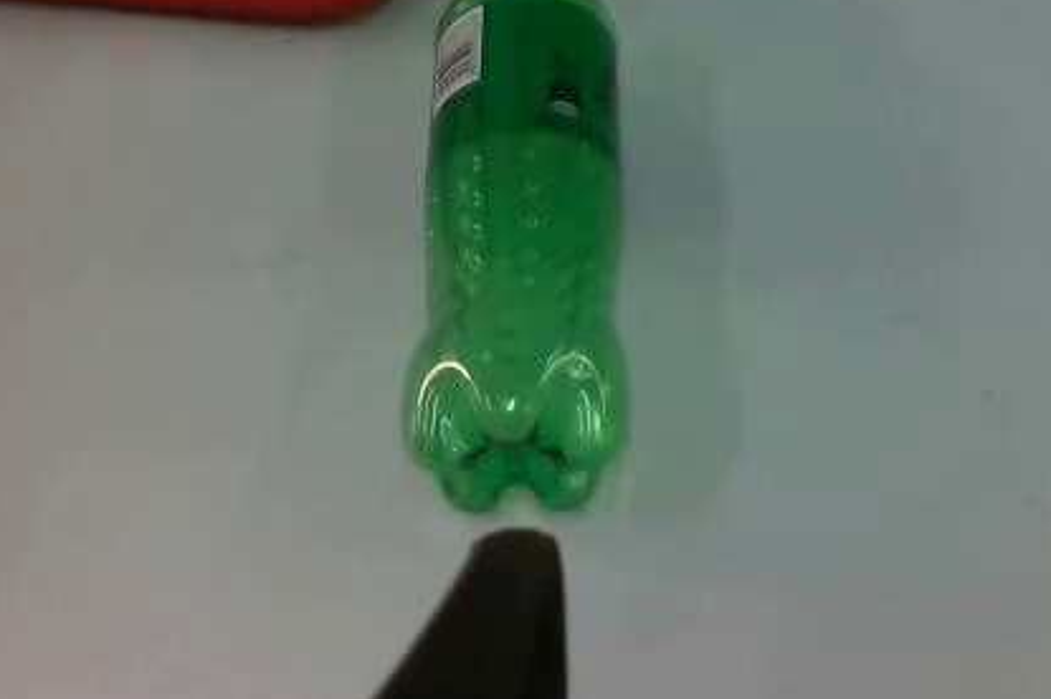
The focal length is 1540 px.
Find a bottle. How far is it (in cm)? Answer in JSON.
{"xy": [515, 383], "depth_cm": 40.7}
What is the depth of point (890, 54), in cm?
55.4
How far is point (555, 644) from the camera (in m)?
0.101
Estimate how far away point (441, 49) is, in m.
0.494
